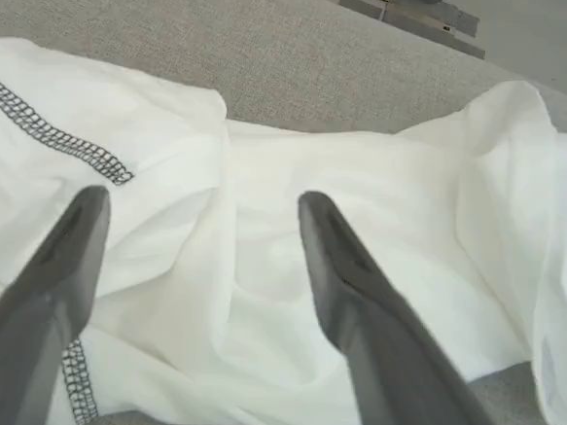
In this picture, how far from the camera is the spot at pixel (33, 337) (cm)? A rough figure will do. around 7 centimeters
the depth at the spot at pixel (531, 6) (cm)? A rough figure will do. around 91 centimeters
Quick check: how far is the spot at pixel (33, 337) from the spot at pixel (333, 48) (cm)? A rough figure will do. around 26 centimeters
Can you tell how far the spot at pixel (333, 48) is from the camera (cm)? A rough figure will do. around 29 centimeters
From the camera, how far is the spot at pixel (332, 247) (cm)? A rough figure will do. around 9 centimeters
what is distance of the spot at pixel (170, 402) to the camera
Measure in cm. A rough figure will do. around 17 centimeters
